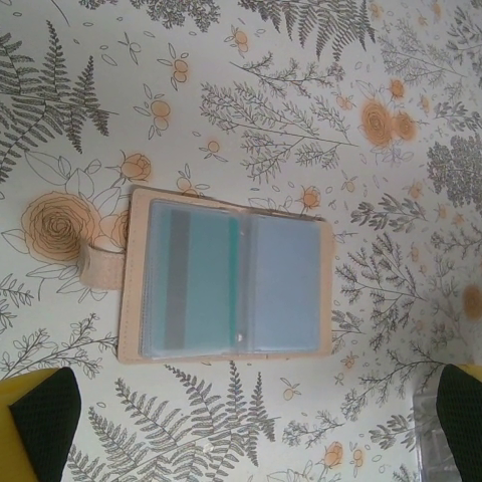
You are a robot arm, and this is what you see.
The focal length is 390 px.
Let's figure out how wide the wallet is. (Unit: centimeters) 10.4 cm
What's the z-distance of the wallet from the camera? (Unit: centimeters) 26.0 cm
